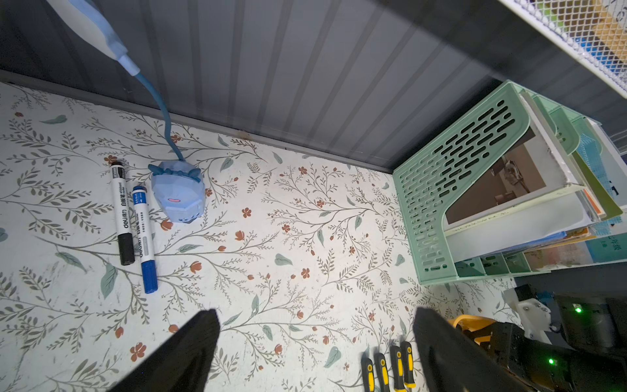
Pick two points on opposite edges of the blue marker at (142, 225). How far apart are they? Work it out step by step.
Physical span ≈ 14.0 cm
Edge pixels: (138, 185), (151, 292)
Span in the image = √((151 − 138)² + (292 − 185)²) = 108 px
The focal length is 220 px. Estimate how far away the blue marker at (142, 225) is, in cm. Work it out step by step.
Depth = focal length × physical span ÷ span in the image = 220 × 14.0 ÷ 108 = 28.5 cm
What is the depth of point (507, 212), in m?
0.339
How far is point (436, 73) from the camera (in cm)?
35.4
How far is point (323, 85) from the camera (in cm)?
37.2
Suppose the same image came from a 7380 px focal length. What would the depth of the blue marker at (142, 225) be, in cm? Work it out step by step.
Depth = focal length × physical span ÷ span in the image = 7380 × 14.0 ÷ 108 = 956.7 cm
